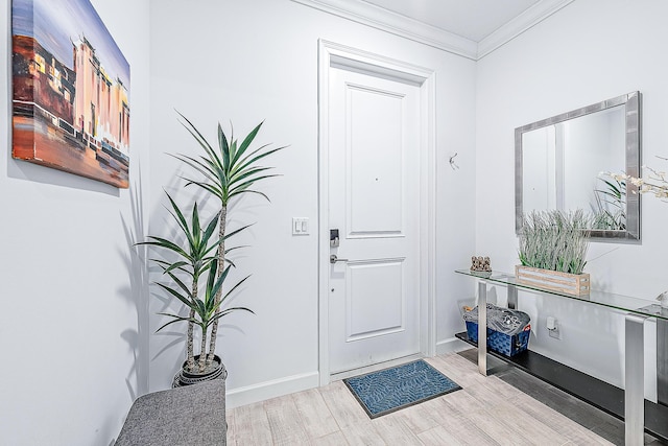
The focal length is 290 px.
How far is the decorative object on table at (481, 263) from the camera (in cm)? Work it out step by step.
Edges: (470, 267), (491, 267)
Actual size ~ 16.2 cm
Size in pixels = 491 - 470 = 21 px
Distance from the camera = focal length * actual size / size in pixels = 290 * 16.2 / 21 = 223.7 cm
